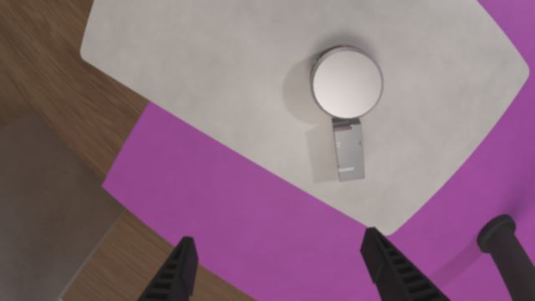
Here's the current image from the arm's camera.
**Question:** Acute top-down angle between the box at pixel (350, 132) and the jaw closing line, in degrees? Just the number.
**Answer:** 78

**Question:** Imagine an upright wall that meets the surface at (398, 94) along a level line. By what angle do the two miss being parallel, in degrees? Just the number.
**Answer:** 90

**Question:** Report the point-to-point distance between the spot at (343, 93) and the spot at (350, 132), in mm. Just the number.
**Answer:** 50

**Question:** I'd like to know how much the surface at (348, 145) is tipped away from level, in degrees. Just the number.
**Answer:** 0

